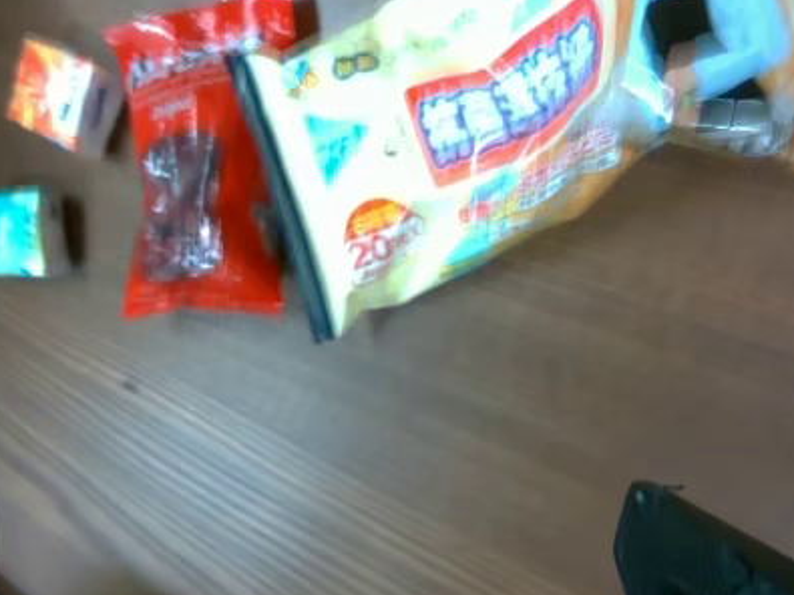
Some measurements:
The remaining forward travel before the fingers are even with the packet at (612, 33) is 6 in.
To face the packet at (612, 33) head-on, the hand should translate 4 in to the right and 2 in up.
